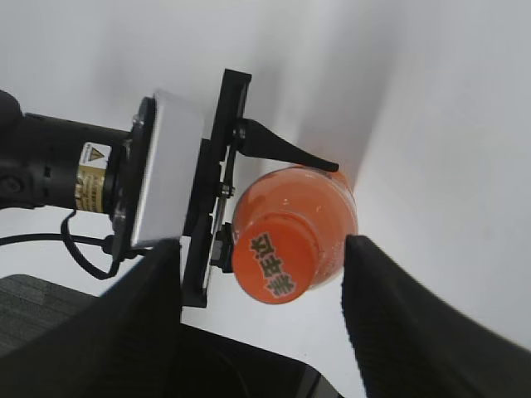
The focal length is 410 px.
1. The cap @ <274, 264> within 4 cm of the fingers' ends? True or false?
True
